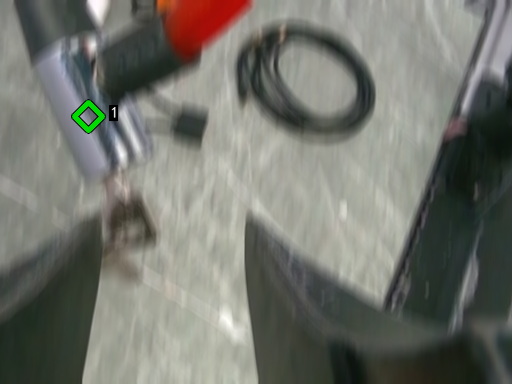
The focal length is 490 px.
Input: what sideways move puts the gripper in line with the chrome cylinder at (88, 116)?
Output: 24 mm to the left
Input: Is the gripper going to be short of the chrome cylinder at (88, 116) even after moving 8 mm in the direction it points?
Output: Yes
